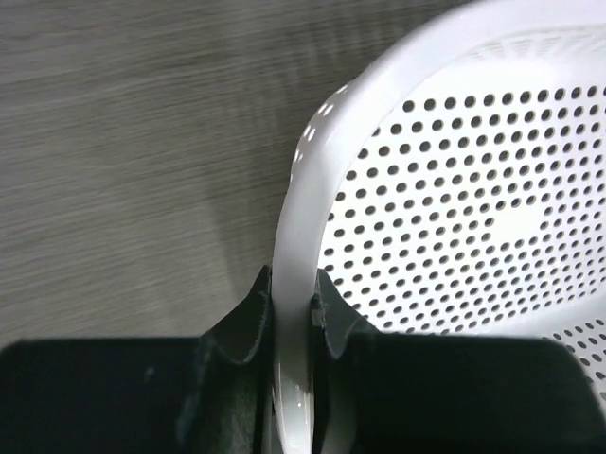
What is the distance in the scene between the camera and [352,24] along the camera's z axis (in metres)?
0.173

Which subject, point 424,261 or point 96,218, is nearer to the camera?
point 96,218

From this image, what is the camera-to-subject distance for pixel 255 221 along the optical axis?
0.207 m

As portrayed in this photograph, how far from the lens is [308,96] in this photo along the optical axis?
183 mm

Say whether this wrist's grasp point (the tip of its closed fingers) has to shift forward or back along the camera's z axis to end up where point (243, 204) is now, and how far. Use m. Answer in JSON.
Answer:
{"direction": "forward", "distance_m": 0.051}

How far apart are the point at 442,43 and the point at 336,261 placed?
0.117 metres

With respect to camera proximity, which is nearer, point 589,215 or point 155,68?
point 155,68

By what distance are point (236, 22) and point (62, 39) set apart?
7.1 cm

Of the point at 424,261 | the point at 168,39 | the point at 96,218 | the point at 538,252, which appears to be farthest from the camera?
the point at 538,252

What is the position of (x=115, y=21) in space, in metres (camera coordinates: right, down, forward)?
(-0.077, -0.085, 0.151)

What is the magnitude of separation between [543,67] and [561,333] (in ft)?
0.600

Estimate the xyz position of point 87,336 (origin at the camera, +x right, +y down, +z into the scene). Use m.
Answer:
(-0.125, 0.062, 0.213)

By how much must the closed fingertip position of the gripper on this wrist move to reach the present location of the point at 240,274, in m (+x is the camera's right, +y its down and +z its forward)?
(-0.034, 0.009, 0.070)

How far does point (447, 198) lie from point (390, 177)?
3.8 centimetres

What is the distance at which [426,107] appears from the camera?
0.550 feet

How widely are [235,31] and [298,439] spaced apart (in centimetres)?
16.7

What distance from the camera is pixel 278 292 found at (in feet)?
0.361

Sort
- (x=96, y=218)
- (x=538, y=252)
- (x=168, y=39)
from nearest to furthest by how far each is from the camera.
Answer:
(x=168, y=39)
(x=96, y=218)
(x=538, y=252)

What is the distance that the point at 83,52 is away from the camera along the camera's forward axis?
0.153m

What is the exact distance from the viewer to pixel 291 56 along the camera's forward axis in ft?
0.567

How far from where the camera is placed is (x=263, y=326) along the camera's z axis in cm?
8.6

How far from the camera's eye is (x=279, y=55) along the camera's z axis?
171mm

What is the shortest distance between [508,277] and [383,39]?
0.164 metres

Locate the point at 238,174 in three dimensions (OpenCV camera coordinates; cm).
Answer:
(-3.4, -2.8, 19.2)

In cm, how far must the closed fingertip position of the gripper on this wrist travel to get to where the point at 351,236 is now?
5.1

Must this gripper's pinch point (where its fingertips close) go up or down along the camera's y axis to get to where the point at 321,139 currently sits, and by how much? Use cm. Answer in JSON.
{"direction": "up", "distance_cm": 4.3}

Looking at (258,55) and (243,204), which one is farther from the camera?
(243,204)
